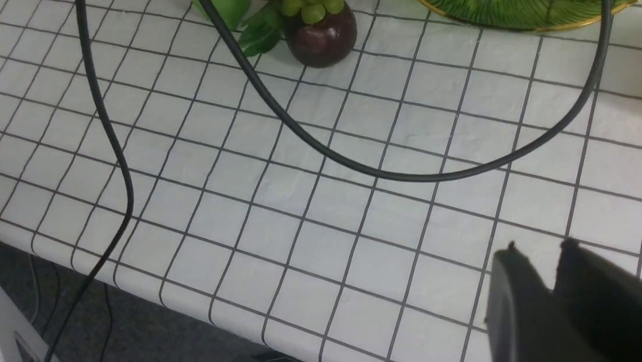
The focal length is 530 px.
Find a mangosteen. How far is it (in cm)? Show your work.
Pixel: (320, 27)
Endpoints: (288, 44), (348, 5)
Size in the image = sqrt((348 - 288)**2 + (44 - 5)**2) = 72 px
Physical size ~ 5.9 cm
Depth = focal length * physical size / size in the image = 530 * 5.9 / 72 = 43.4 cm
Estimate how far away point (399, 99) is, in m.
0.446
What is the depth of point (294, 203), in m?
0.437
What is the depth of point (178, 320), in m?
1.292
